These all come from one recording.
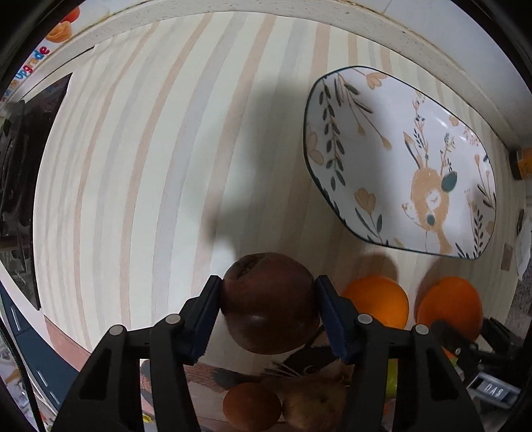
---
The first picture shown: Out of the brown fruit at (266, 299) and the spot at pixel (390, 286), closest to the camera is the brown fruit at (266, 299).
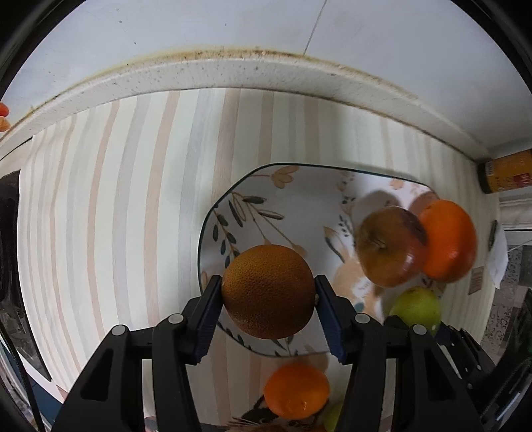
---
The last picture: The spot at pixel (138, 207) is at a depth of 165 mm.
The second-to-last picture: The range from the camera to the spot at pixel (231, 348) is 169 mm.
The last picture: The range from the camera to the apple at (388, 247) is 129 mm.
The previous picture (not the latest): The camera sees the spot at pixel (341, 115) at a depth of 148 mm.
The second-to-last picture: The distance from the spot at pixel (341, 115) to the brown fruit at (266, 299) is 154 mm.
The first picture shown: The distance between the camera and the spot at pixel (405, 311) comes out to 126 mm.
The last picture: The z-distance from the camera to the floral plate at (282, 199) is 168 mm.
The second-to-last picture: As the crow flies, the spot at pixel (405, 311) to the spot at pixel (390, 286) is 27 mm.
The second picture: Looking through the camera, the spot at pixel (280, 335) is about 97 mm away.
